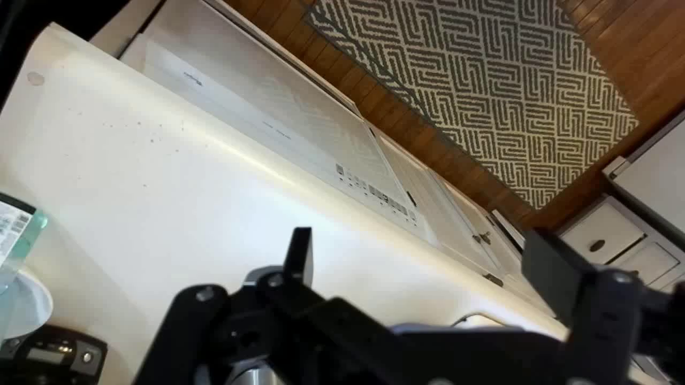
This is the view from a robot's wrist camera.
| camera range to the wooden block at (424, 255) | wooden block not found |
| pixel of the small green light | not visible |
| the counter at (160, 225) distance from viewpoint | 0.48 m |
